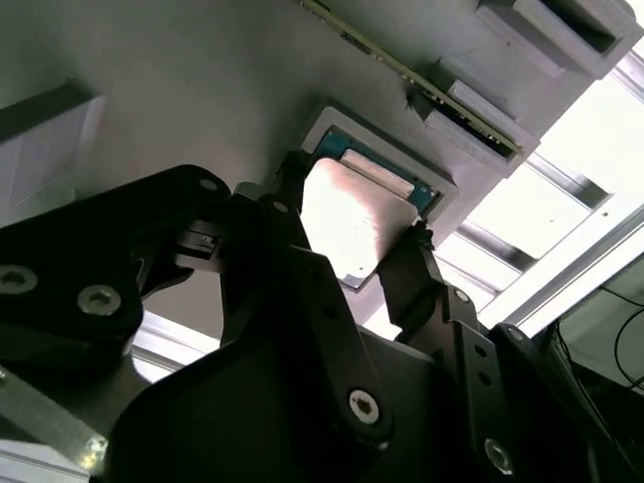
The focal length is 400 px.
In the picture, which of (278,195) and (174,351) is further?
(174,351)

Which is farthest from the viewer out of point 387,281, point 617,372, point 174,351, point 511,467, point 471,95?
point 617,372

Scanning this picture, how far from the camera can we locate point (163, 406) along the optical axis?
57 millimetres

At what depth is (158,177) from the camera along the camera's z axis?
10.3cm

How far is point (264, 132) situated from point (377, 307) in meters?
0.099

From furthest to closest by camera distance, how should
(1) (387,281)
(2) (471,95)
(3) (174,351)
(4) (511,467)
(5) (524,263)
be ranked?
(3) (174,351)
(5) (524,263)
(1) (387,281)
(2) (471,95)
(4) (511,467)

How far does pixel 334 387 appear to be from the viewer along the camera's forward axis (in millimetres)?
62

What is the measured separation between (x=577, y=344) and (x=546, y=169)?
1.318m

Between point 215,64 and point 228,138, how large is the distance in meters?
0.026

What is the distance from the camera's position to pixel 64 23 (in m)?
0.129

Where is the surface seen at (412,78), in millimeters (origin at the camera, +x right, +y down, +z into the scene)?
(27, -48, 118)

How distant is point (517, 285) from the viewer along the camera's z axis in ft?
0.634

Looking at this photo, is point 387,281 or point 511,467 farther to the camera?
point 387,281

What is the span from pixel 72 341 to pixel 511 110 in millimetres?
145

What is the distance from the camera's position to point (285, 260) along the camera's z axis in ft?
0.288

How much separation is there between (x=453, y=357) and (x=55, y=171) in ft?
0.466

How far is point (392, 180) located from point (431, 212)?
21 mm

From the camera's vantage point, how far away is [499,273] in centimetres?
18.9

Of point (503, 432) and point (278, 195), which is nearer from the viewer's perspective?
point (503, 432)

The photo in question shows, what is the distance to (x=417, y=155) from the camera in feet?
0.482

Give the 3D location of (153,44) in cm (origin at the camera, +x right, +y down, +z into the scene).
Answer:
(-5.5, -6.5, 13.1)

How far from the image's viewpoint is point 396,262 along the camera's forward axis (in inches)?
5.88

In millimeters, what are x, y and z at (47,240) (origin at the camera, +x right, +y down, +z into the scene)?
(-49, 0, 72)
